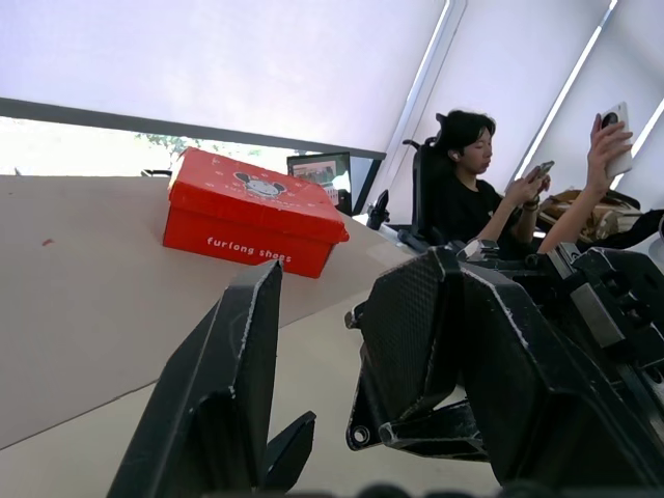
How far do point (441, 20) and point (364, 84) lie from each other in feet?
1.527

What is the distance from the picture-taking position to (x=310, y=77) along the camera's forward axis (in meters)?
1.066

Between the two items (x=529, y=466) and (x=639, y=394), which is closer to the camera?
(x=529, y=466)

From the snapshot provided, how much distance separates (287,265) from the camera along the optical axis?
518 mm

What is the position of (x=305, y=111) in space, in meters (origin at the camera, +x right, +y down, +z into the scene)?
(-0.068, -0.362, 1.096)

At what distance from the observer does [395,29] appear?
127.6 centimetres

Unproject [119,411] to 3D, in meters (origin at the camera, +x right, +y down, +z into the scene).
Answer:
(-0.145, 0.114, 0.279)

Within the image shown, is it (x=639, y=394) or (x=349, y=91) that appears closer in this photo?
(x=639, y=394)

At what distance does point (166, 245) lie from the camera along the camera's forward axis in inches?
18.79

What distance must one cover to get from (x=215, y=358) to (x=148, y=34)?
81.9 cm

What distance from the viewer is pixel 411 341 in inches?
3.40

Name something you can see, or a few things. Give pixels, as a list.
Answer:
- person (467, 176)

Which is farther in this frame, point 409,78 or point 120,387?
point 409,78

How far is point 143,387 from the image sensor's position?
0.995 feet

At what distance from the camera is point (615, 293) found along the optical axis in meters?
0.122

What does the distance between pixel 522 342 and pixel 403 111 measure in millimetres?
1551

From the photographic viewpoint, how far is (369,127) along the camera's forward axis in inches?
54.23
